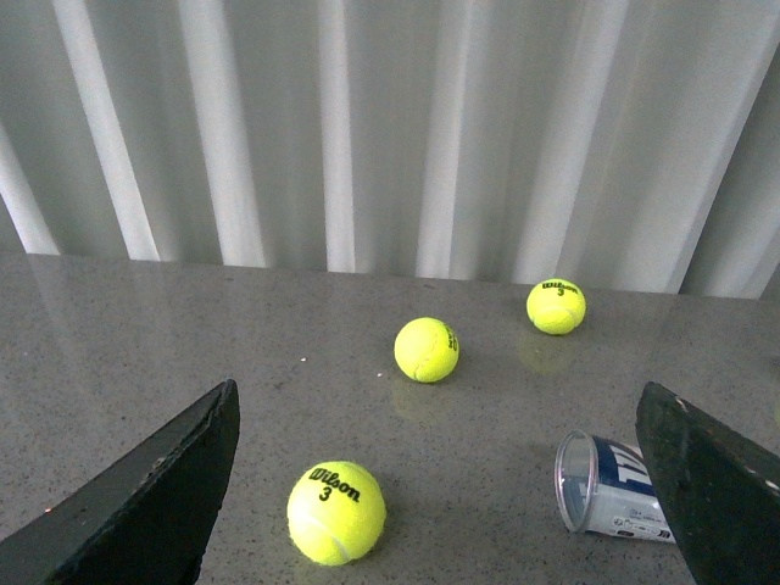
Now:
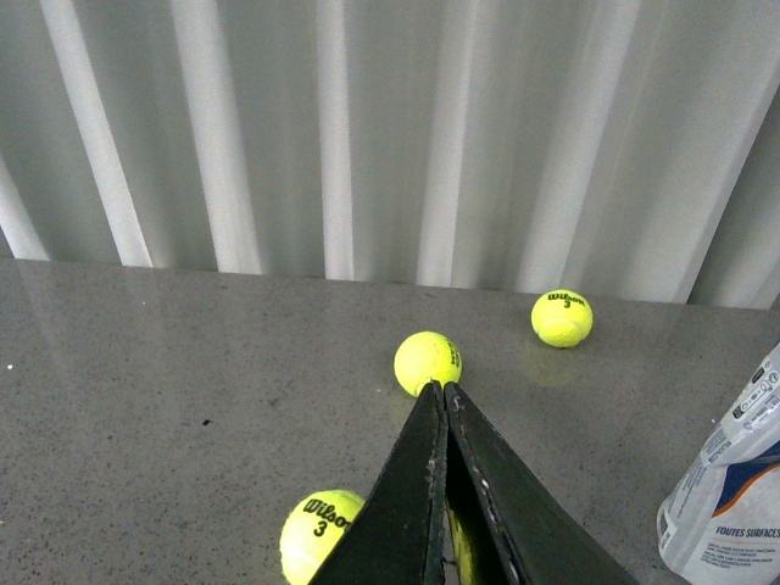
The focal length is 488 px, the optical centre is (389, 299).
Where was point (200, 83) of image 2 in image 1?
[206, 81]
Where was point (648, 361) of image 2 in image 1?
[640, 347]
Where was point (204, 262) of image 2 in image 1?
[209, 256]
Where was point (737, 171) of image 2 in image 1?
[725, 163]
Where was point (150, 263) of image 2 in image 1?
[157, 257]
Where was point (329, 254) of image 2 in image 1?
[331, 247]
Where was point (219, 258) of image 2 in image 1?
[225, 252]
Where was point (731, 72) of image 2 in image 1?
[717, 68]
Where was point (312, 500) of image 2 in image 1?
[317, 469]
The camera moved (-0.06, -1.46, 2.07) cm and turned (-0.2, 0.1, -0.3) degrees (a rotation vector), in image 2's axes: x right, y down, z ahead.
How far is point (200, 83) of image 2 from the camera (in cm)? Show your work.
Match in image 1: (206, 81)
Lens distortion: small
Corrected for the turn = (206, 81) rotated by (0.2, -0.1, 0.3) degrees = (206, 78)
Disparity in x = 206 - 200 = 6 px, too small to triangulate
Depth by eye: about 54.6 cm
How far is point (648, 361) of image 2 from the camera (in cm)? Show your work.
Match in image 1: (640, 347)
Lens distortion: small
Corrected for the turn = (640, 347) rotated by (0.2, -0.1, 0.3) degrees = (639, 347)
Disparity in y = 347 - 361 = -14 px
Pixels from centre = 347 - 299 = 48 px
Depth = (focal length * move down - pixels from centre * move ahead) / disparity = (488 * (-1.46) - 48 * 2.07) / (-14) = (-712.48 - 99.36) / (-14) = -811.84 / (-14) = 58.0 cm
